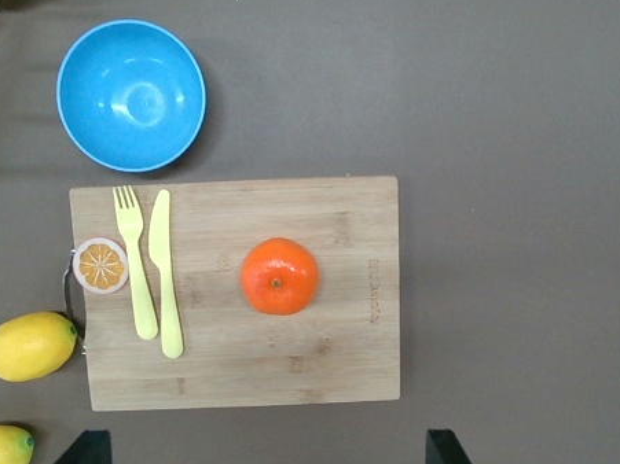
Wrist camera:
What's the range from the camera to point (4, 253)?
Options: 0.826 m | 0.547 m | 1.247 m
0.547 m
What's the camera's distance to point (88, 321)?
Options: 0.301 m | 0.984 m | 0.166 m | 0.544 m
0.544 m
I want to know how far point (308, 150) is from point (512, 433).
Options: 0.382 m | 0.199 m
0.382 m
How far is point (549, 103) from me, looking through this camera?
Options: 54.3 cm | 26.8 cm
54.3 cm
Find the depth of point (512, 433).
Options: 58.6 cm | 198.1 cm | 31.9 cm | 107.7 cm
58.6 cm
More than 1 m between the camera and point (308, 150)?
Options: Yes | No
No
